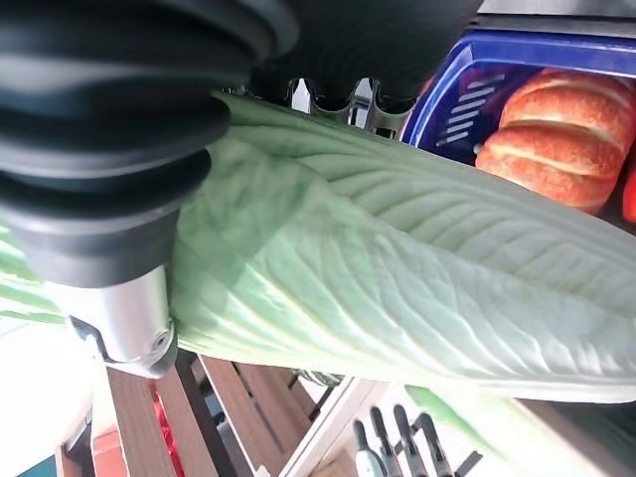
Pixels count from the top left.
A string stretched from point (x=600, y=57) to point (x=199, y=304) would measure 34.1 centimetres.
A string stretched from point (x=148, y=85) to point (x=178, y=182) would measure 1.8 centimetres.
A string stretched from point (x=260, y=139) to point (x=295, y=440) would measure 62.3 centimetres.
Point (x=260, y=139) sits 9.4 centimetres from the camera.
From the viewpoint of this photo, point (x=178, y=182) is 6.2 centimetres away.
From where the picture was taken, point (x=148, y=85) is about 4.8 centimetres away.
